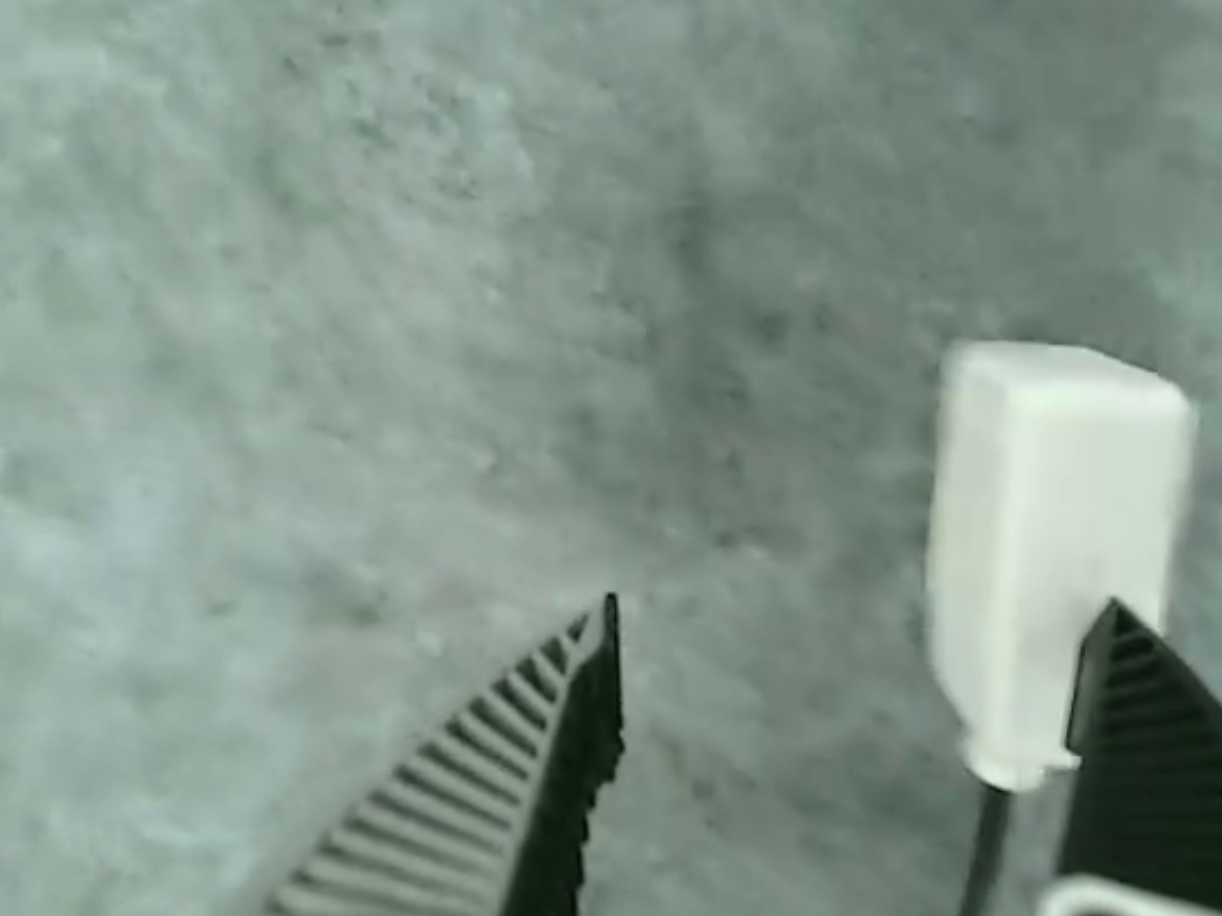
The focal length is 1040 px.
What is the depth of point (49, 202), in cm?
12.0
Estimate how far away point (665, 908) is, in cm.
14.1
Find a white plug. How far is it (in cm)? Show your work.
Position in the image: (1063, 492)
Edges: (1037, 784), (1073, 347)
Size in the image = sqrt((1073 - 1037)^2 + (784 - 347)^2) = 438 px
Real size: about 5.3 cm
Distance = focal length * real size / size in the image = 1040 * 5.3 / 438 = 12.6 cm
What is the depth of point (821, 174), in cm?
13.0
